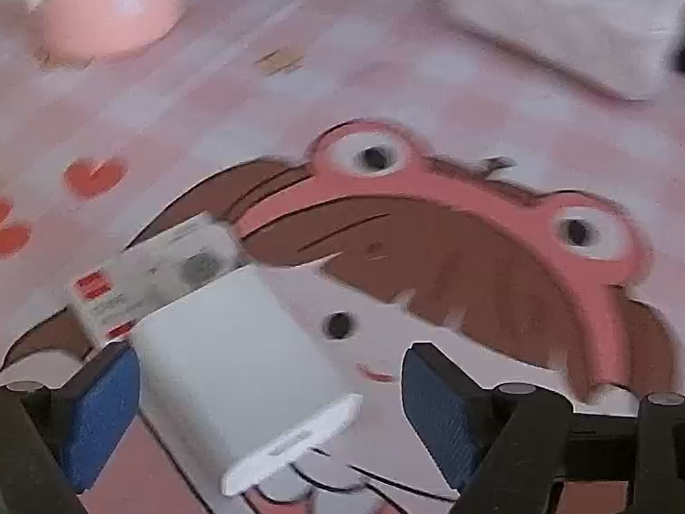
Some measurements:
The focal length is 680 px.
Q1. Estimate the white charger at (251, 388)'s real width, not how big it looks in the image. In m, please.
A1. Maybe 0.042 metres.

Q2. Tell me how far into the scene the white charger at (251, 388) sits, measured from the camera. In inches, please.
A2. 6.5 inches.

